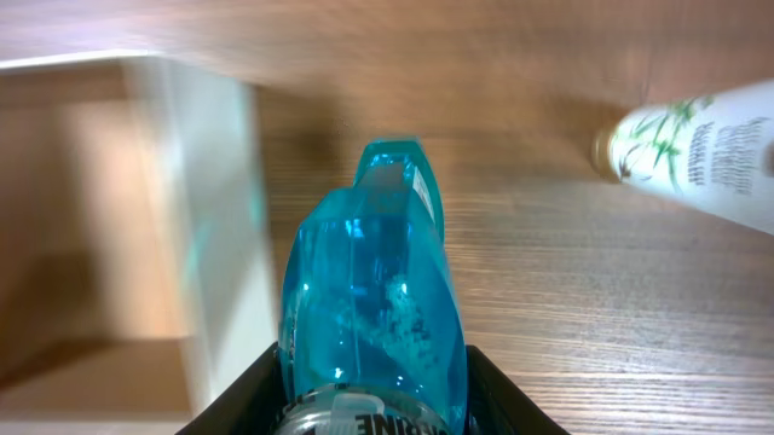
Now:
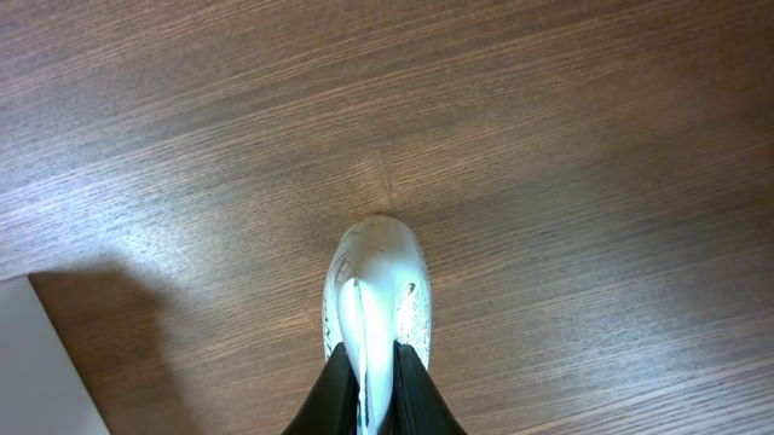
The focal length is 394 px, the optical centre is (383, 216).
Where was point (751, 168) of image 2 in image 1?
out of view
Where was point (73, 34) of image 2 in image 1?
out of view
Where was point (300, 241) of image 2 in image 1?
[533, 120]
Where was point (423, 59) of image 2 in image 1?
out of view
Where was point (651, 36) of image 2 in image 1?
out of view
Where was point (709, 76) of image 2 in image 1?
out of view
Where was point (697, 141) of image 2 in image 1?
out of view
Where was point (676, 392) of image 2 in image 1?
out of view
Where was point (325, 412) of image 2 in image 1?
on the gripper
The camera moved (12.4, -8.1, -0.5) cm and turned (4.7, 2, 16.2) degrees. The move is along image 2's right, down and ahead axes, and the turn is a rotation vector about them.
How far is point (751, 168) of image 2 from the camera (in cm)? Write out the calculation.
Same point in image 1: out of view, so can't triangulate
Depth by eye ≈ 25.7 cm
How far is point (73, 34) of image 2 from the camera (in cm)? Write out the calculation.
Same point in image 1: out of view, so can't triangulate
Depth by eye ≈ 24.8 cm
